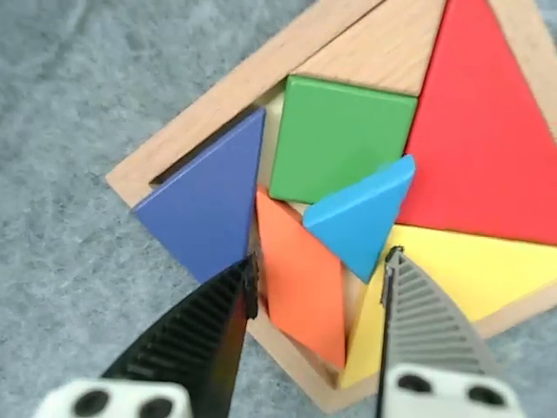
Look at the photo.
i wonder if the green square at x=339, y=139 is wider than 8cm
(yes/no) No
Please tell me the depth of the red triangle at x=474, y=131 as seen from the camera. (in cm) ~10.6cm
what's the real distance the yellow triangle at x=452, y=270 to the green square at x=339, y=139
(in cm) ~5.5cm
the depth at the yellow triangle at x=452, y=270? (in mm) ~123mm
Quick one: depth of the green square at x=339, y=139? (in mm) ~108mm
